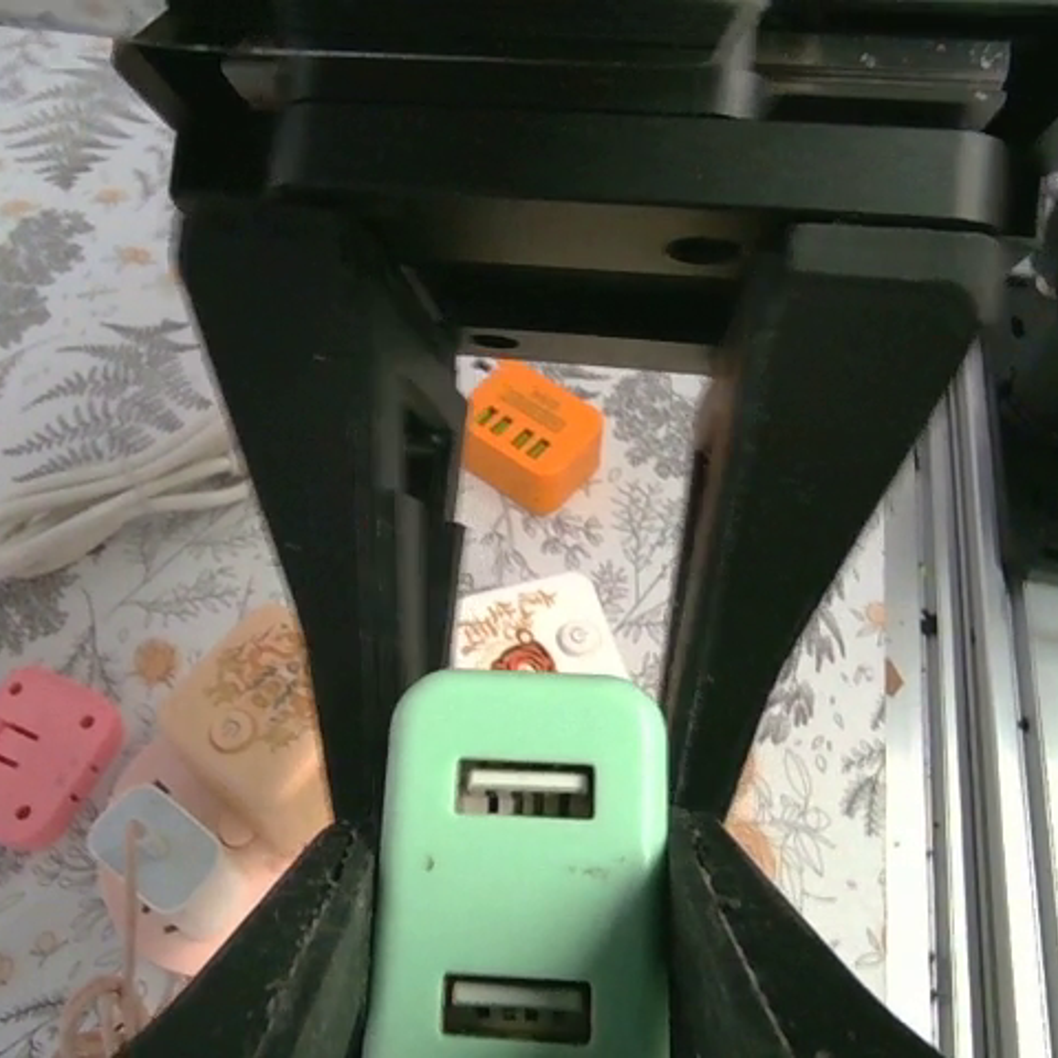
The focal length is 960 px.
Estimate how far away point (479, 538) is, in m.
0.447
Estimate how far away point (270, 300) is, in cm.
9.6
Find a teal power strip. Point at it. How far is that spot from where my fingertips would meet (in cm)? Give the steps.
Where the fingertips would meet: pixel (513, 871), depth ≈ 9.5 cm
Teal power strip: pixel (521, 946), depth ≈ 8.1 cm
Forward = object depth − fingertip depth = 8.1 − 9.5 = -1.4 cm
Right of the fingertips ≈ 0.0 cm
Down from the fingertips ≈ 0.1 cm
Total distance = √(forward² + right² + down²) = √((-1.4)² + 0.0² + 0.1²) = 1.4 cm
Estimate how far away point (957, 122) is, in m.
0.094
